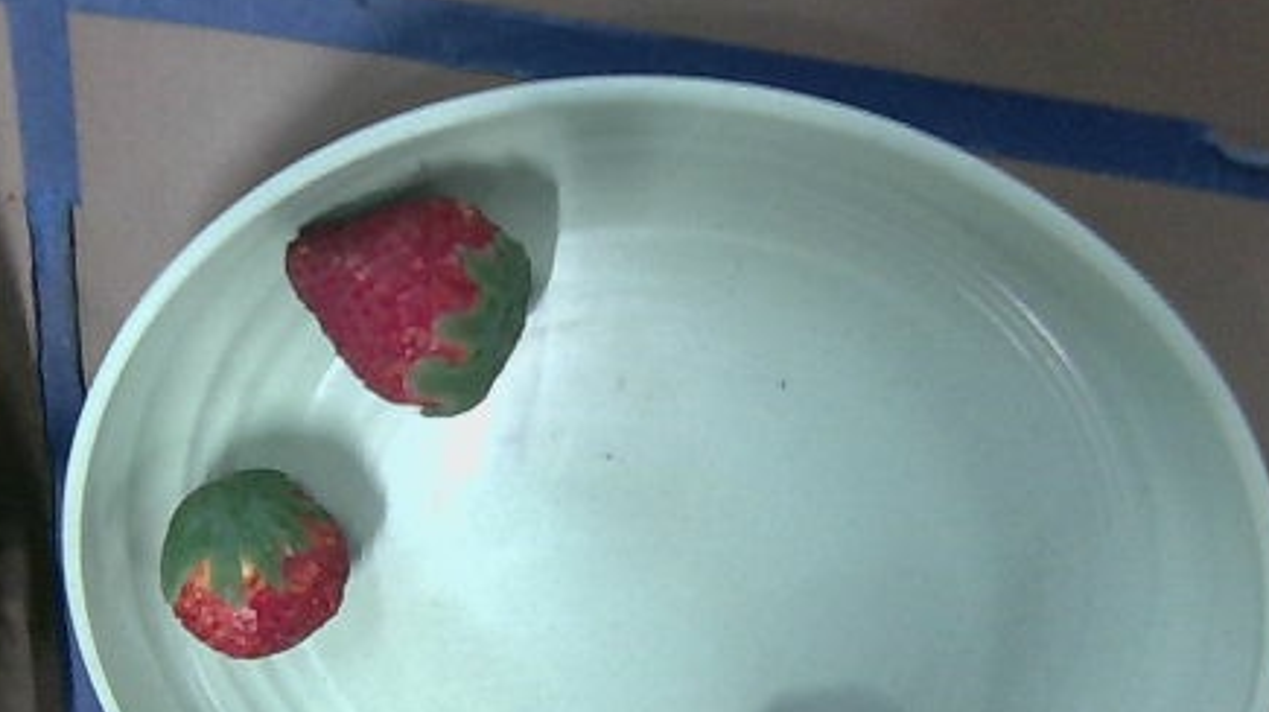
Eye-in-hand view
Sliding the camera sideways to get the strawberry located at x=418, y=284 out of the shot quickest, which way should it move, left or right? -> Right
Does the strawberry located at x=418, y=284 need a smaller clear spot on the shelf than the plate located at x=847, y=474 before the robot sets it down? -> Yes
Which half of the picture (left or right) would you mask so that the part of the plate located at x=847, y=474 stays visible? -> Left
